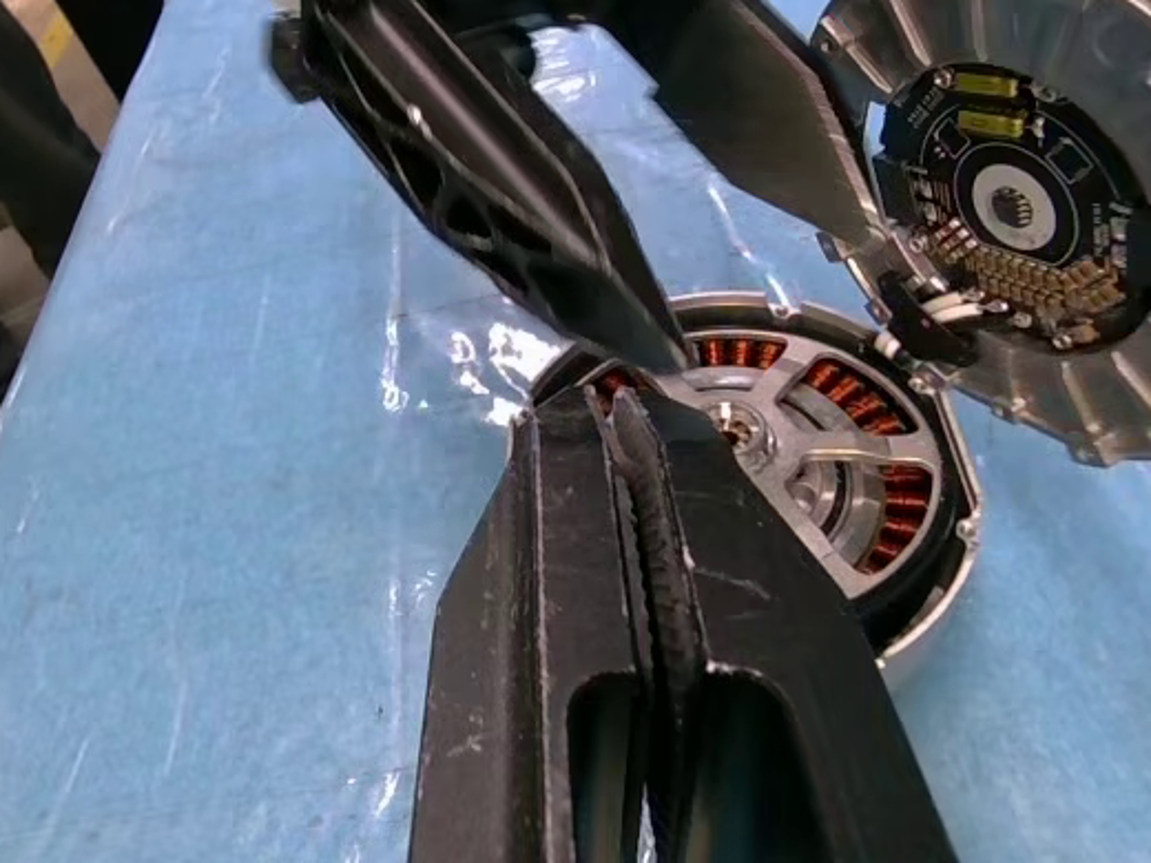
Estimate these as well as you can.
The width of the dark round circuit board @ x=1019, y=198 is 50 mm.
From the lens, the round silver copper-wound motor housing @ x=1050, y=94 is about 124 mm away.
